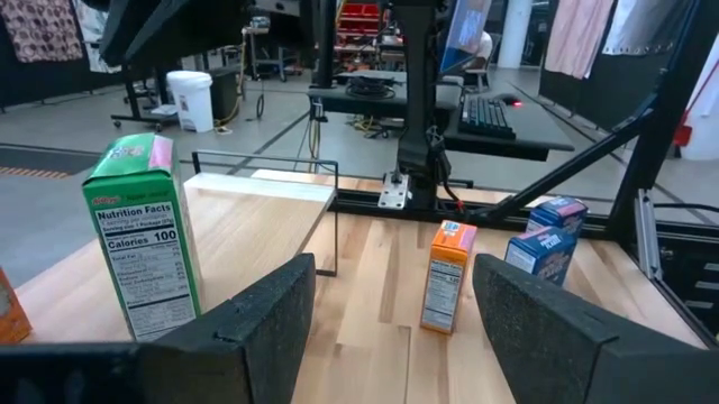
1. Lateral shift needed to align the end effector with the blue box at (x=540, y=250) in inches? Use a full sentence.
The off-center distance of the blue box at (x=540, y=250) from the gripper centerline is 7.4 inches to the right.
2. I need to know which of the green box at (x=133, y=191) and the orange box at (x=453, y=241) is closer to the gripper fingertips. Use a full sentence.
Of the green box at (x=133, y=191) and the orange box at (x=453, y=241), the one the claw is nearest to is the green box.
